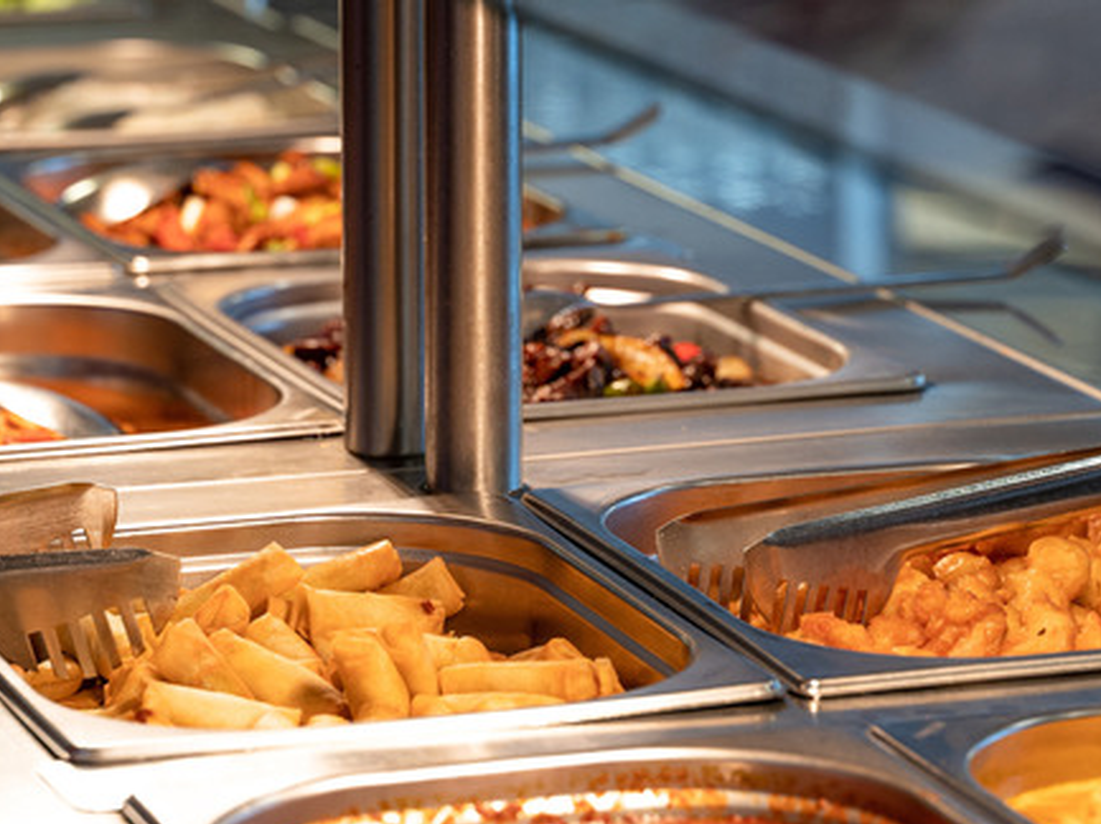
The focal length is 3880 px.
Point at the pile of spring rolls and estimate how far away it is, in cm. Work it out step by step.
Position in the image: (326, 649)
Edge pixels: (26, 675), (606, 659)
Size in pixels = sqrt((606 - 26)^2 + (675 - 659)^2) = 580 px
Real size ≈ 21.2 cm
Distance from the camera = focal length * real size / size in pixels = 3880 * 21.2 / 580 = 141.8 cm
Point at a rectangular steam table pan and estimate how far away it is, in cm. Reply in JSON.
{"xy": [710, 787], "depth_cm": 132.3}
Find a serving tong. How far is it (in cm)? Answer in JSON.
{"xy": [896, 525], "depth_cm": 153.3}
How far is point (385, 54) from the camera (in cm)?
159.2
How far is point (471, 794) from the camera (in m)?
1.304
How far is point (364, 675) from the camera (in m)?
1.404
